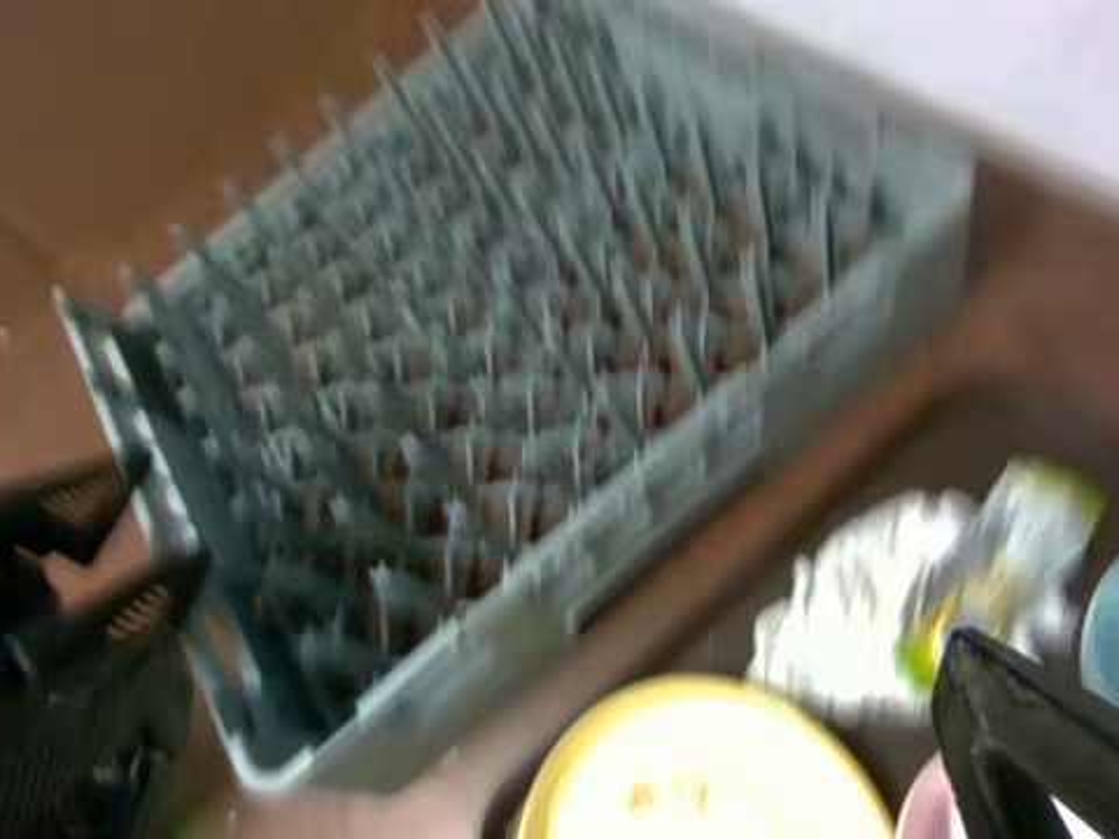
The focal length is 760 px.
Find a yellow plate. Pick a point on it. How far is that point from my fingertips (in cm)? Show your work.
Where the fingertips would meet: pixel (550, 694), depth ≈ 9.5 cm
Yellow plate: pixel (691, 758), depth ≈ 39.4 cm
Forward = object depth - fingertip depth = 39.4 - 9.5 = 29.9 cm
Right of the fingertips ≈ 7.3 cm
Down from the fingertips ≈ 14.4 cm
Total distance = √(forward² + right² + down²) = √(29.9² + 7.3² + 14.4²) = 34.0 cm
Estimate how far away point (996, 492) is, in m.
0.392
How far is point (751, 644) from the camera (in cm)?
41.2
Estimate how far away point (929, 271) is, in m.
0.405
